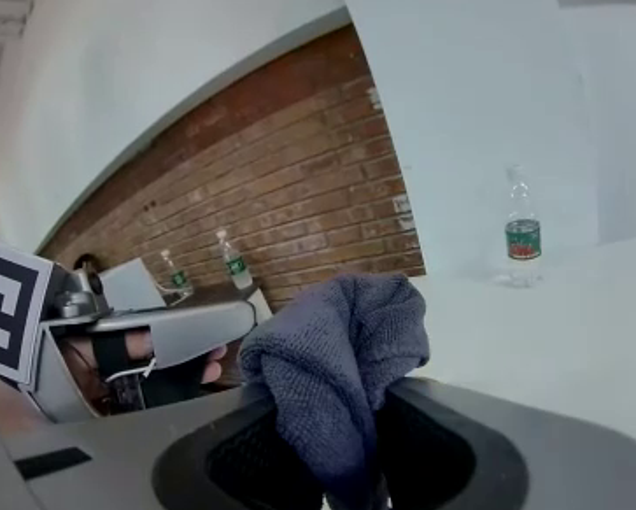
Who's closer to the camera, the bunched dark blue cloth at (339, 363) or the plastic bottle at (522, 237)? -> The bunched dark blue cloth.
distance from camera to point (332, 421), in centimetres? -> About 8.0 cm.
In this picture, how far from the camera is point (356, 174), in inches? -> About 28.9 in.
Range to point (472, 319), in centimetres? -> About 39.9 cm.
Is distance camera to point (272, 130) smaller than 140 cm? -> Yes.
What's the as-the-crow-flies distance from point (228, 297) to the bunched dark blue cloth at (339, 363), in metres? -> About 0.938 m.
